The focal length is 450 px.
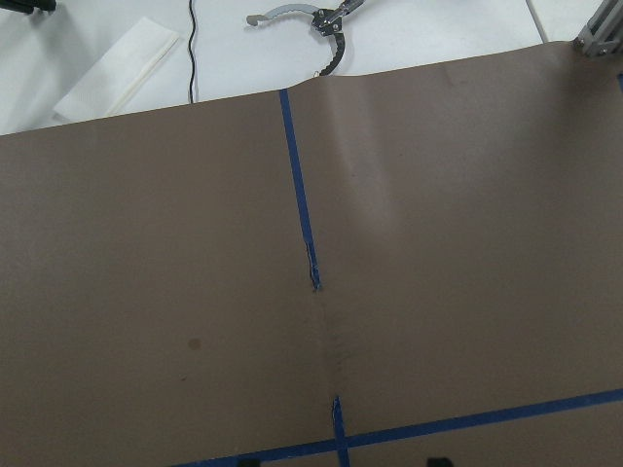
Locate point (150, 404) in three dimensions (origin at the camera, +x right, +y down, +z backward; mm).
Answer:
(-158, 164, -442)

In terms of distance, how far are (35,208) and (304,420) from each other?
15.08 inches

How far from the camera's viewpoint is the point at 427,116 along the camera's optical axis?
1.741 ft

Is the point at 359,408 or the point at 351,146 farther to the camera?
the point at 351,146

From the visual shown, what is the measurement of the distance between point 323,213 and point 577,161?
11.32 inches

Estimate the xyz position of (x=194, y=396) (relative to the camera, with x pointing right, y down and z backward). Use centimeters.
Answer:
(-11.5, 15.6, -44.2)

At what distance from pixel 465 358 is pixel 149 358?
1.028 feet

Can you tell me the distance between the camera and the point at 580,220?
47.9 cm

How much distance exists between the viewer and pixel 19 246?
1.654 ft

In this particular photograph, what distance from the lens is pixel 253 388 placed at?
0.44 m

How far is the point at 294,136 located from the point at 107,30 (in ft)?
1.40

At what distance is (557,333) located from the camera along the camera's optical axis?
0.44m

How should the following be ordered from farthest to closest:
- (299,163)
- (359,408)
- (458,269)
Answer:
(299,163)
(458,269)
(359,408)

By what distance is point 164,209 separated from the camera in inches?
20.06

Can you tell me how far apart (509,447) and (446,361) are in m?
0.09

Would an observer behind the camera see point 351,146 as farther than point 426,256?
Yes

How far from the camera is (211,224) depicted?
0.50 meters

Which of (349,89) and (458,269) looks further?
(349,89)

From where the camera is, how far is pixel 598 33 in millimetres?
515

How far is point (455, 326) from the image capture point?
45.0cm

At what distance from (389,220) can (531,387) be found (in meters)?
0.21

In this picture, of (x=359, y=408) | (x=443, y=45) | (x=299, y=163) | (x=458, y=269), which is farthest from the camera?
(x=443, y=45)

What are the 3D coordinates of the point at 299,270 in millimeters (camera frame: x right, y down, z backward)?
(-13, 37, -478)
